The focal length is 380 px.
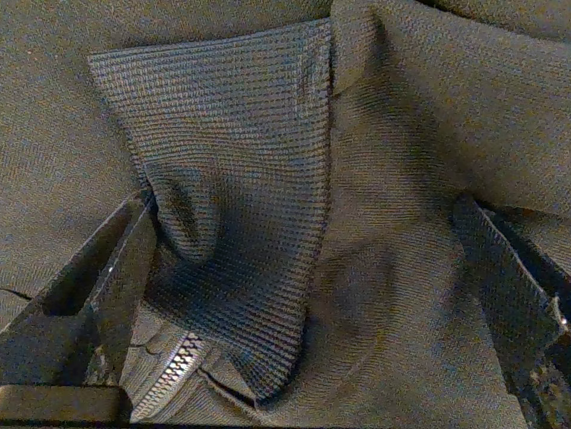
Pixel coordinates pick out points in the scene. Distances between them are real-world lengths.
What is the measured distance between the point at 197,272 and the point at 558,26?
109 millimetres

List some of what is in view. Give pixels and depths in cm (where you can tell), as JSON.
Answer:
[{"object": "garment", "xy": [487, 118], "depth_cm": 9.6}, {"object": "ribbed cuff", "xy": [237, 149]}]

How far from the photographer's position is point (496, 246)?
91 millimetres

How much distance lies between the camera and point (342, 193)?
0.350 feet

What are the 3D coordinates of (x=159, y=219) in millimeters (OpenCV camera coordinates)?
(-36, 1, 108)

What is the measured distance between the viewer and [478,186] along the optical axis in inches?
4.31

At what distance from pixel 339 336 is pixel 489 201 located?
0.060m

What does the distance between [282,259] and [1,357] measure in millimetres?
62

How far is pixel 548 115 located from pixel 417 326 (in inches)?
2.67

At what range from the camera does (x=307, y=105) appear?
9.2 centimetres

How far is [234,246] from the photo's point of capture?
107 mm

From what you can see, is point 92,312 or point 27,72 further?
point 27,72

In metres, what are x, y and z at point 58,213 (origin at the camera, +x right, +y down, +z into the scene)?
(-0.071, 0.000, 0.118)

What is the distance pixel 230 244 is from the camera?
107mm

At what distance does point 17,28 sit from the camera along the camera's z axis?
0.323 ft

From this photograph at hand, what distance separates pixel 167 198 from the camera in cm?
10.5
